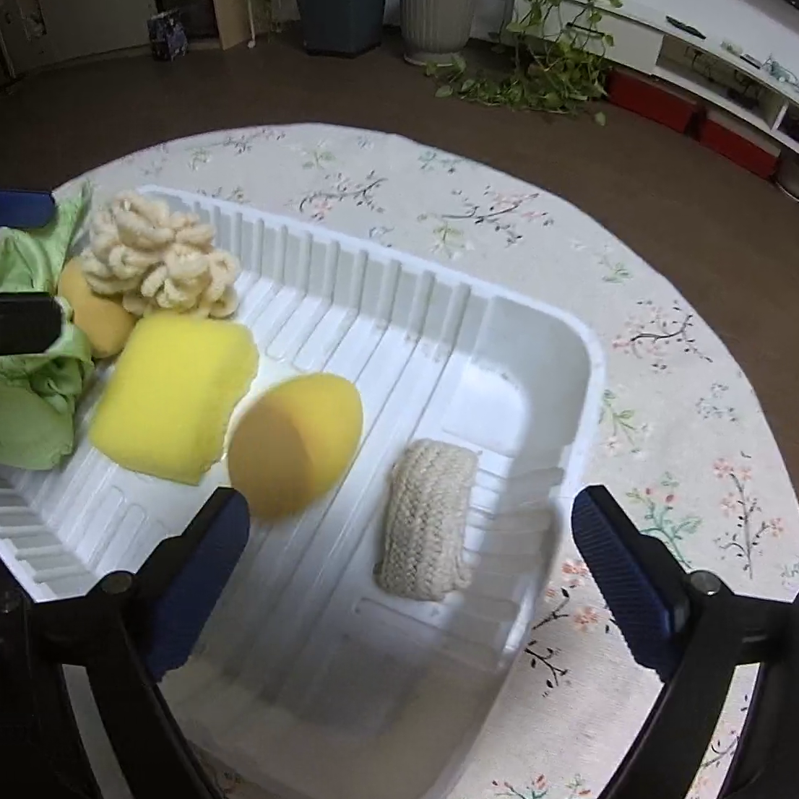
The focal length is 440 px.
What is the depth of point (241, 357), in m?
0.169
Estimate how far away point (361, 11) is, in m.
1.314
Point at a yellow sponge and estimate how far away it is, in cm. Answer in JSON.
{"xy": [180, 376], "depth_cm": 15.4}
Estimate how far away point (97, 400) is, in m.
0.174
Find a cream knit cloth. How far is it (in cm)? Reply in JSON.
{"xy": [421, 565], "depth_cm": 12.8}
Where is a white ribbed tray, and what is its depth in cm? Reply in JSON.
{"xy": [337, 692], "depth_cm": 12.1}
